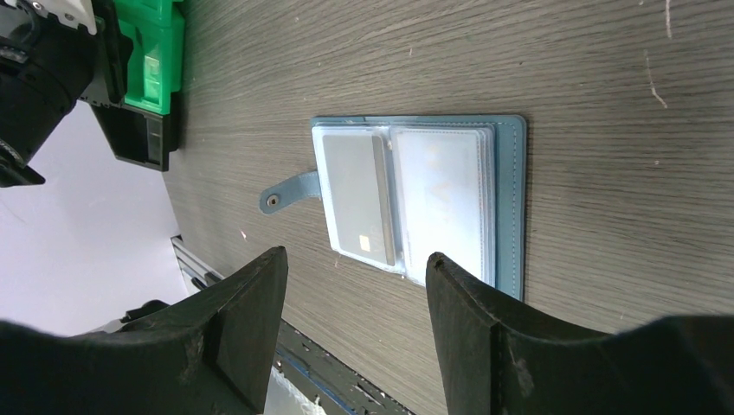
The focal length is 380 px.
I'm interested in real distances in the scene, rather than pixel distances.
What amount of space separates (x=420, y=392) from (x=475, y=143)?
205 mm

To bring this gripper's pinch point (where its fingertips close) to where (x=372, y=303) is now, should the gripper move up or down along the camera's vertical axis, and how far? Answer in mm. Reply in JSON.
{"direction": "down", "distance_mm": 53}

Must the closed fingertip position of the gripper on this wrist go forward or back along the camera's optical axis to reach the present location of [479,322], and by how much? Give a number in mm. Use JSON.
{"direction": "back", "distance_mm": 67}

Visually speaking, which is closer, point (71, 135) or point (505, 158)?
point (505, 158)

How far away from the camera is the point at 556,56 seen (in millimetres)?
142

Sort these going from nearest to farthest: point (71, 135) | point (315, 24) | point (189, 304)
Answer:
point (189, 304) → point (315, 24) → point (71, 135)

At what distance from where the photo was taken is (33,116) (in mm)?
261

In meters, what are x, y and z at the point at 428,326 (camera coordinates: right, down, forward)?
(0.045, 0.077, 0.252)

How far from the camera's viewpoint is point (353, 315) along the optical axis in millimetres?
323

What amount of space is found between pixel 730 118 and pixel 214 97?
39.9cm

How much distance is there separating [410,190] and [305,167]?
12.1 centimetres

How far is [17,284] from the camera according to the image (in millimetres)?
633

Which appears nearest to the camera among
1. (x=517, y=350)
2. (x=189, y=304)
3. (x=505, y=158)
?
(x=517, y=350)

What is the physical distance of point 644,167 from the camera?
0.132m

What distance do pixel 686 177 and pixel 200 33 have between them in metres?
0.400

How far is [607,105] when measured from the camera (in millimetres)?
135

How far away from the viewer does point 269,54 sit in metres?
0.289

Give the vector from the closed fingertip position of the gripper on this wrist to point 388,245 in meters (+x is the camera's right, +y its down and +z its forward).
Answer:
(0.019, 0.003, 0.090)

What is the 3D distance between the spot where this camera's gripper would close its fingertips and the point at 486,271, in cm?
7.6

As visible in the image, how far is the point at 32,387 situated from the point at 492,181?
0.545 ft

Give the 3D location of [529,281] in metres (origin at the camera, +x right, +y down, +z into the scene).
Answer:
(0.082, 0.034, 0.182)

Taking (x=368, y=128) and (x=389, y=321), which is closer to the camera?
(x=368, y=128)

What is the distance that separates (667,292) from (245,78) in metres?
0.326

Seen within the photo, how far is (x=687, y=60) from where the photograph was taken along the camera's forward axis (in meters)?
0.115

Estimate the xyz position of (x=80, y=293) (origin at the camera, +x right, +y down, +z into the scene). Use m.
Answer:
(-0.530, 0.153, 0.697)

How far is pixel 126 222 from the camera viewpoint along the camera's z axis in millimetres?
725

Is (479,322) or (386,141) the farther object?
(386,141)
